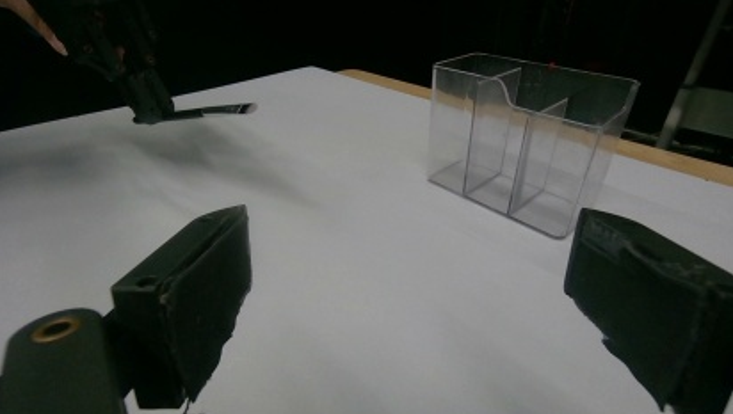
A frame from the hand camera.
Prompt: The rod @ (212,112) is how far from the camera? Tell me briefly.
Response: About 300 millimetres.

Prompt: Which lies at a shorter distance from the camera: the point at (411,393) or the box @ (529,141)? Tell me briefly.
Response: The nearer one is the point at (411,393).

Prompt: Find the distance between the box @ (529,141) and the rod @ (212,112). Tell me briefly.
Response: ~235 millimetres

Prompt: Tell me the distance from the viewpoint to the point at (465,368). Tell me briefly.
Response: Close to 192 millimetres.

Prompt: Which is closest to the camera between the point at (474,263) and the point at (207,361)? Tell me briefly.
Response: It's the point at (207,361).

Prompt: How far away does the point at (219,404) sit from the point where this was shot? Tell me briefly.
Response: About 180 millimetres from the camera.

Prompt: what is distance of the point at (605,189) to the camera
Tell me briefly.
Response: Roughly 332 millimetres from the viewpoint.

